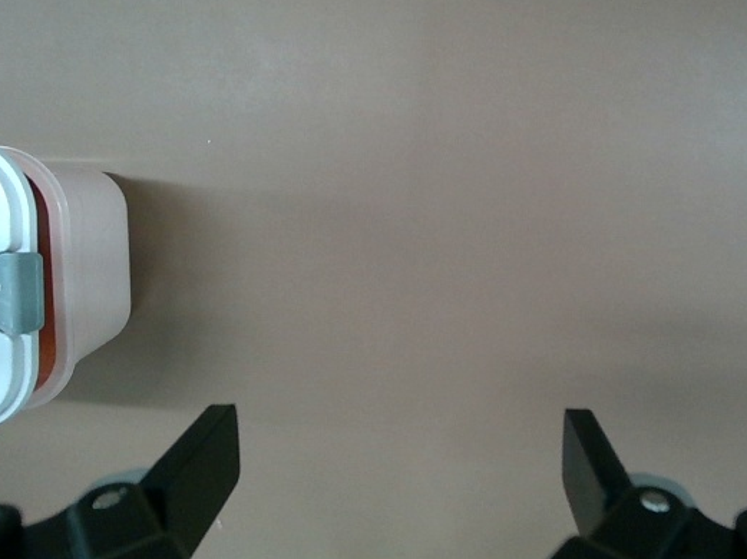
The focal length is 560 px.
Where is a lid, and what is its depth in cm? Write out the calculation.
Location: (12, 263)
Endpoints: (12, 162), (12, 414)
Size in pixels = 414 − 162 = 252 px
True size ≈ 21.5 cm
Distance = focal length × true size / size in pixels = 560 × 21.5 / 252 = 47.8 cm
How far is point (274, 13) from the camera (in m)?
0.583
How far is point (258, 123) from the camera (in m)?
0.597
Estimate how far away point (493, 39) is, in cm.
57.6
